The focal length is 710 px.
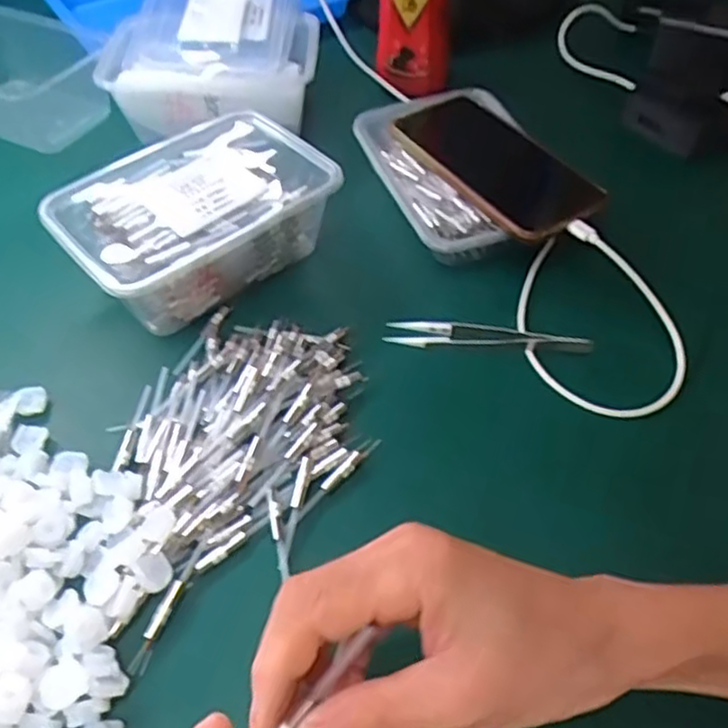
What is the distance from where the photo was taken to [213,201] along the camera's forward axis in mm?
458

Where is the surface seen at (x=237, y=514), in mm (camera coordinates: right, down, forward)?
(-66, 79, 372)

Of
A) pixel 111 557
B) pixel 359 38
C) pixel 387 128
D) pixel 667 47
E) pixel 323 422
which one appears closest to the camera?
pixel 111 557

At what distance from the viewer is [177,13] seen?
0.606 metres

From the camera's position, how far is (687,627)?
25.3 cm

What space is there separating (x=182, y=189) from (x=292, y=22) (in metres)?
0.237

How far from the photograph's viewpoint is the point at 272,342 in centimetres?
44.2

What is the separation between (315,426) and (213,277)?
0.407 ft

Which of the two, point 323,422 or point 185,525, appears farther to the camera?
point 323,422

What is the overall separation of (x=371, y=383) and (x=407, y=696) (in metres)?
0.224

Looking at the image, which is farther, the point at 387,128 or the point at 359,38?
the point at 359,38

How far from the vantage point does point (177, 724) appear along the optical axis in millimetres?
315

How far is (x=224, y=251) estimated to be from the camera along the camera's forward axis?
436mm

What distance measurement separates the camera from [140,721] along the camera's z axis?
12.37 inches

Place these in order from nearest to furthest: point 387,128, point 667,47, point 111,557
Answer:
point 111,557 < point 387,128 < point 667,47

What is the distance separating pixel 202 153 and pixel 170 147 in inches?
0.98

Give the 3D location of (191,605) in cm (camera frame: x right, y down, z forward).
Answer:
(-8.4, 11.8, 34.8)

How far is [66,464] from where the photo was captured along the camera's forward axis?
0.392 metres

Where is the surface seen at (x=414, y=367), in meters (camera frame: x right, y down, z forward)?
(0.031, 0.002, 0.440)

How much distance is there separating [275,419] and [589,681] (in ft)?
0.733

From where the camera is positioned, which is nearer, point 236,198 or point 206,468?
point 206,468

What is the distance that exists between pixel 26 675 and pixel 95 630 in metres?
0.032

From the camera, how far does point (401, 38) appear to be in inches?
24.05
